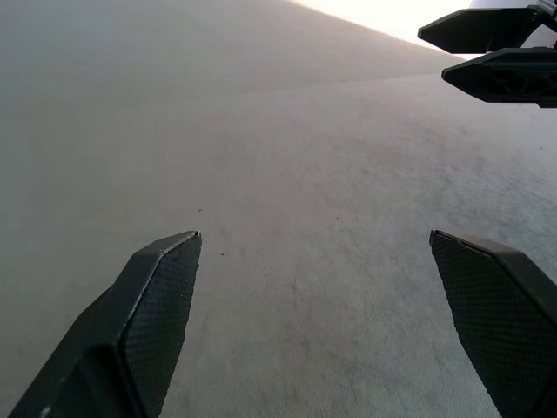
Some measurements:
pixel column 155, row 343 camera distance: 0.07m
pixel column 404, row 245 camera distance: 0.20m
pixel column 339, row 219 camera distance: 0.20m
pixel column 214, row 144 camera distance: 0.23m
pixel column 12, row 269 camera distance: 0.14m
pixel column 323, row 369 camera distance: 0.14m
